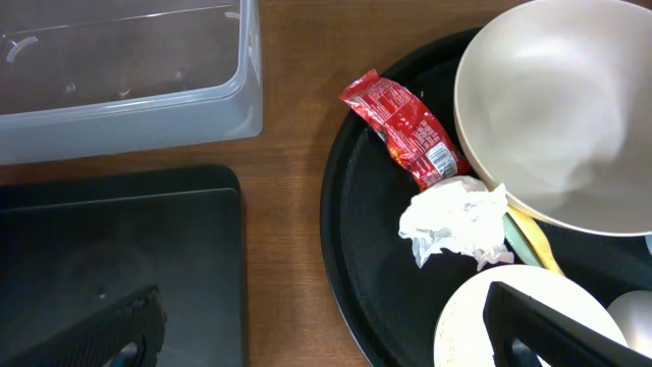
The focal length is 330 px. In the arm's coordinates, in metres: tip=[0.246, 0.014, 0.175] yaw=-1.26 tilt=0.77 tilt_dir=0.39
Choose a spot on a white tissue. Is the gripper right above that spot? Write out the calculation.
White tissue: at (451, 218)
Spot straight below the gripper: (341, 294)
Error right in the picture ≈ 0.084 m
Error up in the picture ≈ 0.055 m
Picture right, in the arm's axes = (cos(yaw), sin(yaw)) = (cos(-1.26), sin(-1.26)) = (0.306, -0.952)
Picture up, in the arm's axes = (-sin(yaw), cos(yaw)) = (0.952, 0.306)
Move = error right * picture right + error up * picture up = 0.084 * (0.306, -0.952) + 0.055 * (0.952, 0.306) = (0.078, -0.063) m
Goal = tip + move = (0.246, 0.014) + (0.078, -0.063) = (0.324, -0.049) m
Distance to move = sqrt(0.078^2 + (-0.063)^2) = 0.100 m
Lined up (within 0.02 m)? 0.100 >= 0.02, so no
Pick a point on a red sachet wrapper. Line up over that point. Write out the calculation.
Red sachet wrapper: at (394, 112)
Spot straight below the gripper: (341, 294)
Error right in the picture ≈ 0.045 m
Error up in the picture ≈ 0.144 m
Picture right, in the arm's axes = (cos(yaw), sin(yaw)) = (cos(-1.26), sin(-1.26)) = (0.306, -0.952)
Picture up, in the arm's axes = (-sin(yaw), cos(yaw)) = (0.952, 0.306)
Move = error right * picture right + error up * picture up = 0.045 * (0.306, -0.952) + 0.144 * (0.952, 0.306) = (0.151, 0.001) m
Goal = tip + move = (0.246, 0.014) + (0.151, 0.001) = (0.397, 0.015) m
Distance to move = sqrt(0.151^2 + 0.001^2) = 0.151 m
Already lined up (within 0.02 m)? 0.151 >= 0.02, so no
